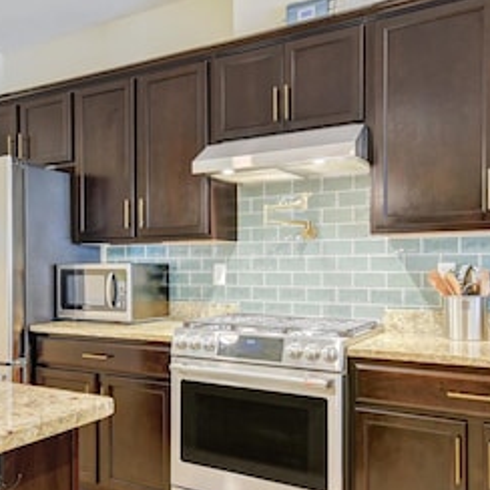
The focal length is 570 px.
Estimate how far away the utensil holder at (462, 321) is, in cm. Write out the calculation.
Opposite edges: (464, 294), (464, 341)
Real size: about 19.4 cm
Apparent size = 341 - 294 = 47 px
Distance = focal length * real size / apparent size = 570 * 19.4 / 47 = 235.3 cm
